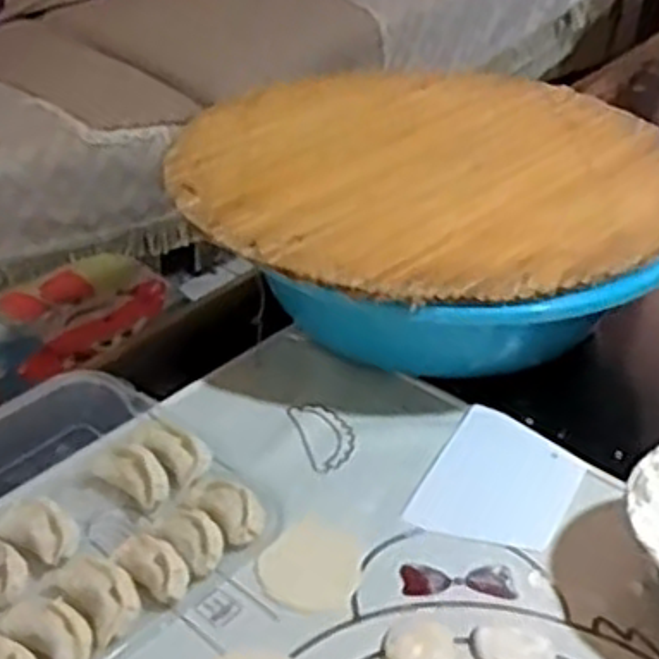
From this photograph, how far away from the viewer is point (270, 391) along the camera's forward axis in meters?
0.777

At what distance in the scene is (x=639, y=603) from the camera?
2.047ft

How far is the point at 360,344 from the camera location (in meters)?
0.806

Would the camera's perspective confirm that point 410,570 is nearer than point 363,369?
Yes

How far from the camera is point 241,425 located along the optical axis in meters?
0.738

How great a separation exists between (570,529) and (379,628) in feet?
0.493

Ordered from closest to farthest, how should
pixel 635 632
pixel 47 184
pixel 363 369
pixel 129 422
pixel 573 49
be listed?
1. pixel 635 632
2. pixel 129 422
3. pixel 363 369
4. pixel 47 184
5. pixel 573 49

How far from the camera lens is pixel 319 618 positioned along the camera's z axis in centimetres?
60.3

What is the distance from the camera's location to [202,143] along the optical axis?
2.828 feet

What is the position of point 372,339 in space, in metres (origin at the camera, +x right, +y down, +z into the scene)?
(0.031, 0.008, 0.802)

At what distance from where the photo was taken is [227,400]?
76.5 cm

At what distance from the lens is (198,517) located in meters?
0.616

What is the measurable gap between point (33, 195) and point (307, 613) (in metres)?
0.855

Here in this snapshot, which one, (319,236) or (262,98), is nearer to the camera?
(319,236)

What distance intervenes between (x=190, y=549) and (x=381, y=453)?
6.90 inches

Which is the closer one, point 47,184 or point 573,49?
point 47,184

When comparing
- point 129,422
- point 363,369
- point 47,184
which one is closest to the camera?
point 129,422

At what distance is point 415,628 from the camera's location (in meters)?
0.593

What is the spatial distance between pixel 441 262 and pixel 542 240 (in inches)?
3.09

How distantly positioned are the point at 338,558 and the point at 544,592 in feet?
0.399

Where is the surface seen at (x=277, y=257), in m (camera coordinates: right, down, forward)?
(-0.037, -0.051, 0.709)

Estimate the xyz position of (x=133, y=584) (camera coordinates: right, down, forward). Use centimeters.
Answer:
(-11.5, 14.9, 58.3)

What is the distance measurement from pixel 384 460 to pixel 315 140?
313 mm
